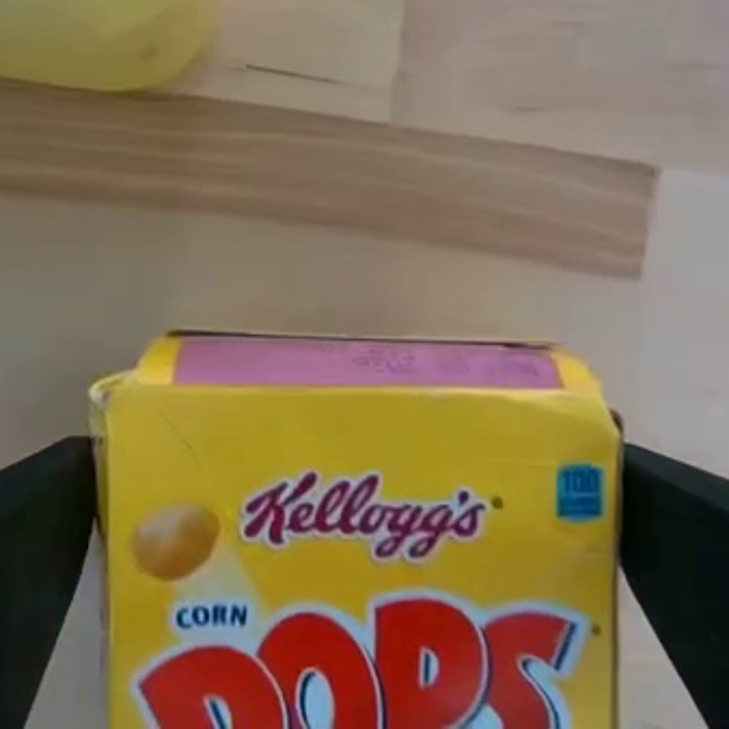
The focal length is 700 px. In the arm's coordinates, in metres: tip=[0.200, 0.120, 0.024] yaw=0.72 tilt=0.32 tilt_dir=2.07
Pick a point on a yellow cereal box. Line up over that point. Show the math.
Yellow cereal box: pixel (359, 490)
Spot straight below the gripper: (351, 469)
Offset right in the picture ≈ -0.001 m
Offset up in the picture ≈ 0.000 m
Picture right, in the arm's axes = (cos(yaw), sin(yaw)) = (cos(0.72), sin(0.72)) = (0.752, 0.659)
Picture up, in the arm's axes = (-sin(yaw), cos(yaw)) = (-0.659, 0.752)
Move = offset right · picture right + offset up · picture up = -0.001 · (0.752, 0.659) + 0.000 · (-0.659, 0.752) = (-0.001, -0.001) m
Goal = tip + move = (0.200, 0.120) + (-0.001, -0.001) = (0.199, 0.119) m
Length of the move = √((-0.001)² + (-0.001)²) = 0.001 m
Lined up already (within 0.02 m)? 0.001 < 0.02, so yes
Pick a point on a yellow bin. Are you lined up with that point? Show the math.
Yellow bin: pixel (91, 20)
Spot straight below the gripper: (351, 469)
Offset right in the picture ≈ -0.044 m
Offset up in the picture ≈ 0.080 m
Picture right, in the arm's axes = (cos(yaw), sin(yaw)) = (cos(0.72), sin(0.72)) = (0.752, 0.659)
Picture up, in the arm's axes = (-sin(yaw), cos(yaw)) = (-0.659, 0.752)
Move = offset right · picture right + offset up · picture up = -0.044 · (0.752, 0.659) + 0.080 · (-0.659, 0.752) = (-0.086, 0.031) m
Goal = tip + move = (0.200, 0.120) + (-0.086, 0.031) = (0.114, 0.151) m
Length of the move = √((-0.086)² + 0.031²) = 0.091 m
Lined up (within 0.02 m)? 0.091 ≥ 0.02, so no
